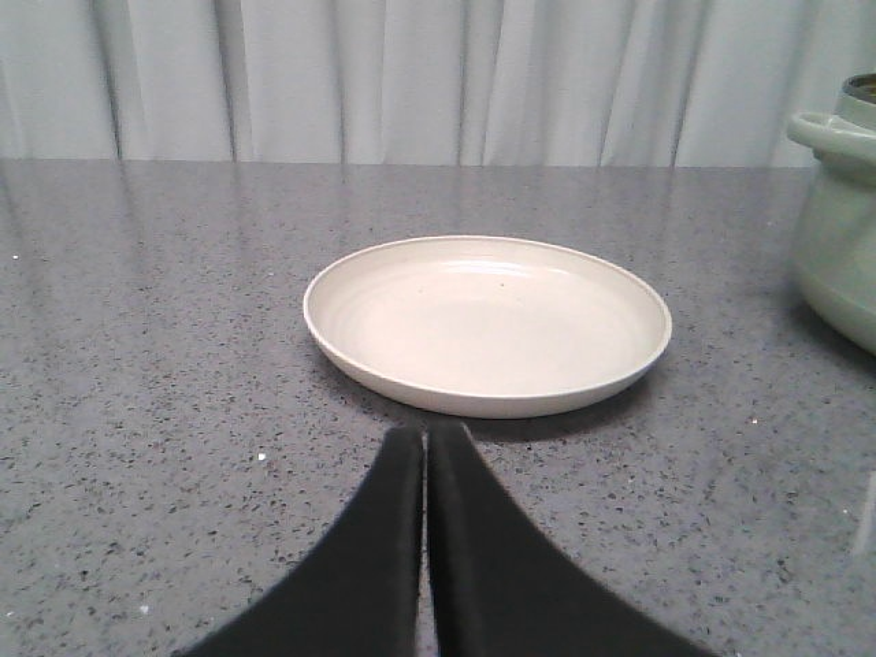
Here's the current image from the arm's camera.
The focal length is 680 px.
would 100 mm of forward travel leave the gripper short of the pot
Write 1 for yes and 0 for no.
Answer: 1
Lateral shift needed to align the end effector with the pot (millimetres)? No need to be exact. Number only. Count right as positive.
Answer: +221
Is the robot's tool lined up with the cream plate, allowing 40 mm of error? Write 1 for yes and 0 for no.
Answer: 0
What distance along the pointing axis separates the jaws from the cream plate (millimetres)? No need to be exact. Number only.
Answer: 258
